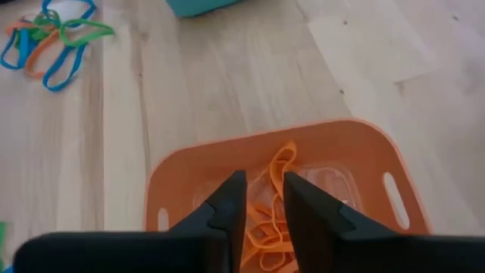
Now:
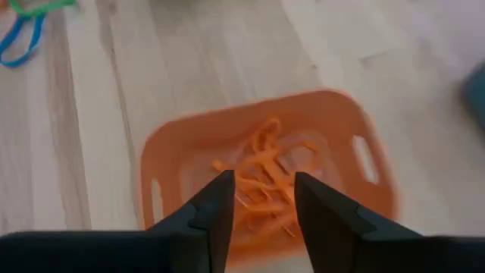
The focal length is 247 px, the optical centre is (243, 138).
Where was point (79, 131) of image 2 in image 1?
[103, 152]
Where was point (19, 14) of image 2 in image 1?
[66, 44]
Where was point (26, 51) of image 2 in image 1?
[68, 76]
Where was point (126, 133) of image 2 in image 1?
[146, 155]
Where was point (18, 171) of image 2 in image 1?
[47, 187]
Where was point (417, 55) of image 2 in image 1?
[465, 79]
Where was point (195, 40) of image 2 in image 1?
[219, 65]
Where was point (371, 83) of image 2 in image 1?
[407, 110]
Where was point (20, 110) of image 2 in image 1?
[55, 130]
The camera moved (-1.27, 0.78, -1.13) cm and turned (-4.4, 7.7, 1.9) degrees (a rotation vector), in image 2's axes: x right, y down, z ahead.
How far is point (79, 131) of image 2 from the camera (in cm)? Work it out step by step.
In image 1: (103, 152)
Lens distortion: small
Without the rotation = (103, 152) rotated by (4.4, -7.7, -1.9) degrees = (56, 139)
Parallax in x = 56 − 79 = -23 px
Pixels from centre = 56 − 243 = -187 px
Depth = (focal length × move right − pixels from centre × move ahead) / parallax = (247 × (-1.27) − (-187) × (-1.13)) / (-23) = (-313.69 − 211.31) / (-23) = -525 / (-23) = 22.8 cm
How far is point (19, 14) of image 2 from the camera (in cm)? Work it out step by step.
In image 1: (66, 44)
Lens distortion: small
Without the rotation = (66, 44) rotated by (4.4, -7.7, -1.9) degrees = (-2, 16)
Parallax in x = -2 − 19 = -21 px
Pixels from centre = -2 − 243 = -245 px
Depth = (focal length × move right − pixels from centre × move ahead) / parallax = (247 × (-1.27) − (-245) × (-1.13)) / (-21) = (-313.69 − 276.85) / (-21) = -590.54 / (-21) = 28.1 cm
